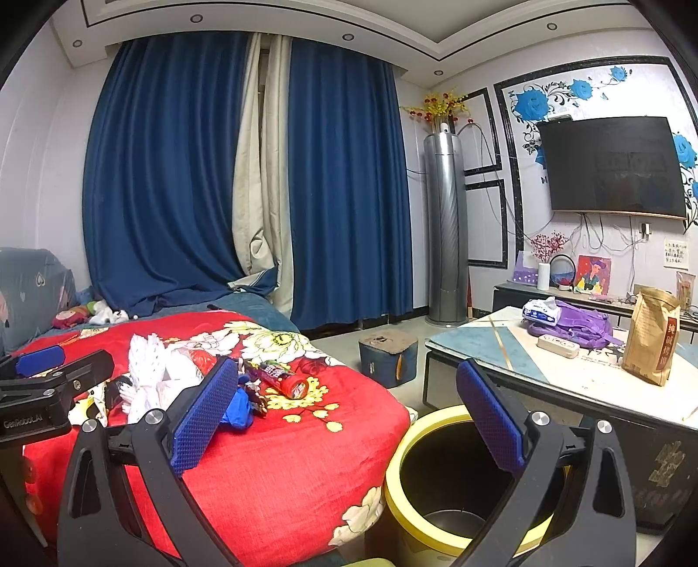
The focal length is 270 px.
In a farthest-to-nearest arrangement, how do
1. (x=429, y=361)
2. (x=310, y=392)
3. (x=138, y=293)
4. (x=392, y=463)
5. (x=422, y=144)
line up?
1. (x=422, y=144)
2. (x=138, y=293)
3. (x=429, y=361)
4. (x=310, y=392)
5. (x=392, y=463)

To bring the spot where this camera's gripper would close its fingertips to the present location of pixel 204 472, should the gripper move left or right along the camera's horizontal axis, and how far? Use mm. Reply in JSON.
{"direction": "left", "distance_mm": 131}

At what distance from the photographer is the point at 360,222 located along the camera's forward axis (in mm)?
2167

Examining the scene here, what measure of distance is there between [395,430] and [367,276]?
6.592 ft

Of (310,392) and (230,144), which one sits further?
(230,144)

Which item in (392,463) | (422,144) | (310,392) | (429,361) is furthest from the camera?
(422,144)

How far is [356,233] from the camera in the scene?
216.5 centimetres

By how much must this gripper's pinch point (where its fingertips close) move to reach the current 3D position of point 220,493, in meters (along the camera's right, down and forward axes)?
(-0.108, 0.139, 0.026)

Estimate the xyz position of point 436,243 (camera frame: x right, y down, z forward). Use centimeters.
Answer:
(81.8, -39.5, 235.6)

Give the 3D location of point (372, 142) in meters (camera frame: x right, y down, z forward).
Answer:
(0.223, -1.259, 2.103)

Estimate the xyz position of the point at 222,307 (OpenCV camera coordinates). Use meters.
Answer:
(-0.654, 0.109, 1.292)

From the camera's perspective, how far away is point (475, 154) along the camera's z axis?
2.172 meters

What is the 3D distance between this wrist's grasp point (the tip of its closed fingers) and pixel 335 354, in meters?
1.798

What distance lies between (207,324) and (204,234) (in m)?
1.271

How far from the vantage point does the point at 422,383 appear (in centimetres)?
138.5

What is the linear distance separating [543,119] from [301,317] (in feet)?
8.715

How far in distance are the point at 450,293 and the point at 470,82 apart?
2.239 m

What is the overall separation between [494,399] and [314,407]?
0.260 m

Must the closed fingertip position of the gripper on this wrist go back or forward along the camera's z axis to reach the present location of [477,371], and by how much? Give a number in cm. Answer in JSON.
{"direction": "back", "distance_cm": 3.4}

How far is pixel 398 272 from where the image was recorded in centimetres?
234.4

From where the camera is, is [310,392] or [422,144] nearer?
[310,392]

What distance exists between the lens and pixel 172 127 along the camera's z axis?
1345mm

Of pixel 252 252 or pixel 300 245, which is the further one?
pixel 300 245

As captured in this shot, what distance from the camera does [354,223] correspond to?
2150 mm

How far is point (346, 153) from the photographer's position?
2.046 metres

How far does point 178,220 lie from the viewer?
150.2 centimetres

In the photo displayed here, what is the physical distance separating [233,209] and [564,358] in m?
1.905
